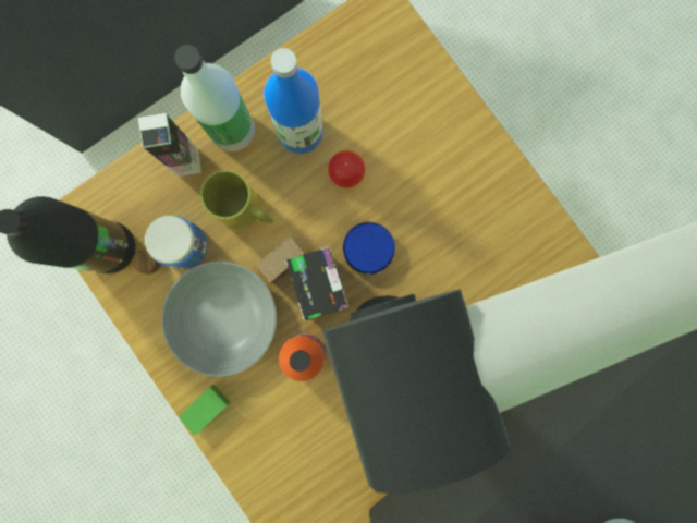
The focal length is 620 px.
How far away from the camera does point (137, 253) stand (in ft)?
3.25

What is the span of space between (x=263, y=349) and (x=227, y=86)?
0.40 meters

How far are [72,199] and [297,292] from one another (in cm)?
45.1

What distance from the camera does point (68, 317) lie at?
163.3cm

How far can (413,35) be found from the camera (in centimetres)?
105.2

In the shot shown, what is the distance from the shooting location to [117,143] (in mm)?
1669

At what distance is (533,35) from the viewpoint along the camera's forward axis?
1.70 metres

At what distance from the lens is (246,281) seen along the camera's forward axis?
99.6cm

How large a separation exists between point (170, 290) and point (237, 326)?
123 millimetres

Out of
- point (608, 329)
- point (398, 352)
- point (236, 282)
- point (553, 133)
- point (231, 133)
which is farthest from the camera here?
point (553, 133)

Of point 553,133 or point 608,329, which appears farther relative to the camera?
point 553,133

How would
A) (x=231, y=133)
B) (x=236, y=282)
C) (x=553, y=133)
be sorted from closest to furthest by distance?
1. (x=231, y=133)
2. (x=236, y=282)
3. (x=553, y=133)

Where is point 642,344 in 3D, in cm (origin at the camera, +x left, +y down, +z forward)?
(-20.1, 5.7, 42.2)

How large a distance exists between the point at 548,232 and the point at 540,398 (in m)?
0.30

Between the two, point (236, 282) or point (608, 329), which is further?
point (236, 282)

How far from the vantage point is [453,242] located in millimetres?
1026

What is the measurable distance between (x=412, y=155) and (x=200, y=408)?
53.6 centimetres

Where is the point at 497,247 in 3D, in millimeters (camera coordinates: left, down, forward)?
(-248, -23, 1026)

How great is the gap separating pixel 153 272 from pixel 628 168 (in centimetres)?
130.3

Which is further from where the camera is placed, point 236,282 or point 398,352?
point 236,282

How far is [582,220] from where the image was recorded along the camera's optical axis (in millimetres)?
1666

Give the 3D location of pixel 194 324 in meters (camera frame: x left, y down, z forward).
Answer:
(0.252, 0.102, 1.007)

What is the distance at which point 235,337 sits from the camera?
1.01 meters
